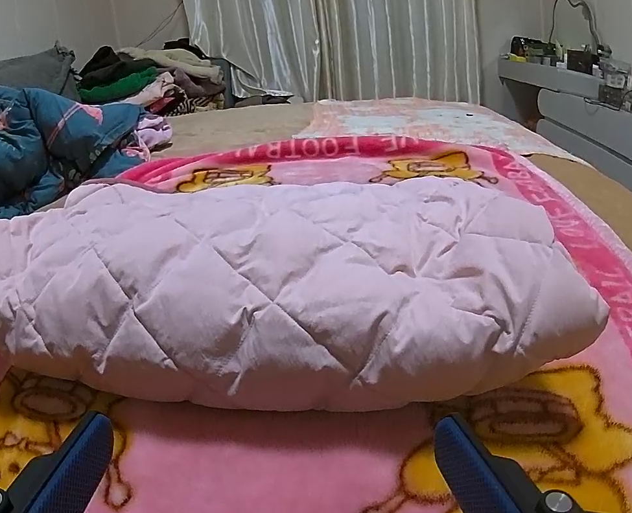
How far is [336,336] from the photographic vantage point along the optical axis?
23.2cm

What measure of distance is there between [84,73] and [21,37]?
0.508 m

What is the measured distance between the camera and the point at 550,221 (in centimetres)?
51.6

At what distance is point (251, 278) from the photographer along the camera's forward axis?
25.9 cm

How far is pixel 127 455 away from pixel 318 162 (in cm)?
68.9

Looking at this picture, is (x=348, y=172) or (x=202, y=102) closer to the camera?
(x=348, y=172)

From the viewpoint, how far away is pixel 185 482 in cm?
22.1

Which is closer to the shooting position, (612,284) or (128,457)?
(128,457)

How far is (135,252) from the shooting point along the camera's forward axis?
0.277 metres

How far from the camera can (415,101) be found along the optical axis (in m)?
1.703

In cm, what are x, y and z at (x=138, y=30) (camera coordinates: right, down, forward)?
(-130.2, -182.0, 251.5)

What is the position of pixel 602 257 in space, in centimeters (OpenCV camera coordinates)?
(37.2, -1.2, 41.7)

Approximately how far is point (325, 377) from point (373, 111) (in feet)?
4.538

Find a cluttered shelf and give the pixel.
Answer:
[594, 74]

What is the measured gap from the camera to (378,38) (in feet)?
8.232

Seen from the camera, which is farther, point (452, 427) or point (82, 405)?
point (82, 405)

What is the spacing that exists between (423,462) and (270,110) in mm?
1655

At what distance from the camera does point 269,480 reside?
22.2 cm
